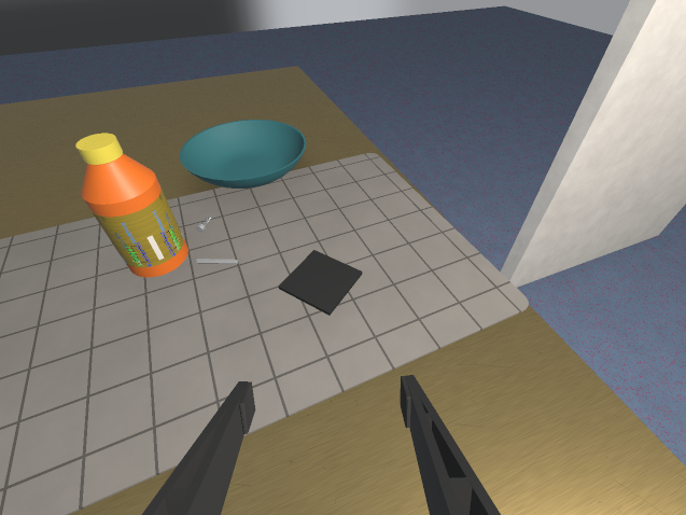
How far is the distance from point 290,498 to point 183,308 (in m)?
0.194

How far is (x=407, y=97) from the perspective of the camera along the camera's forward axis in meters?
2.617

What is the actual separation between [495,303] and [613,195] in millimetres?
1085

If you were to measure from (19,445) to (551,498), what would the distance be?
0.374 metres

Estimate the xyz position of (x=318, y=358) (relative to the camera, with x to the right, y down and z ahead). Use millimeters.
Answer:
(-21, 87, 297)

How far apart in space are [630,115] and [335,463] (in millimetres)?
1082

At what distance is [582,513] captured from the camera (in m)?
0.222

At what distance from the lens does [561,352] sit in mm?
302

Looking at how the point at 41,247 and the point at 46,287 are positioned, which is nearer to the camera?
the point at 46,287

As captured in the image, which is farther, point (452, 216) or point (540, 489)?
point (452, 216)

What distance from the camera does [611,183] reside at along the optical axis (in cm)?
105.4

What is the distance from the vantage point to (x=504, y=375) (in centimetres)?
28.8

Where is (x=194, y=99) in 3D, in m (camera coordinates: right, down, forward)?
(-0.304, -0.323, 0.704)

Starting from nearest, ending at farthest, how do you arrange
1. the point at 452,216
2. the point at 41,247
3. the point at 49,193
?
the point at 41,247, the point at 49,193, the point at 452,216

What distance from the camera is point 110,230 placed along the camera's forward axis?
1.039 feet

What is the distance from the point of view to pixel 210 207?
1.466ft

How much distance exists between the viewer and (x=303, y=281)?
13.85 inches
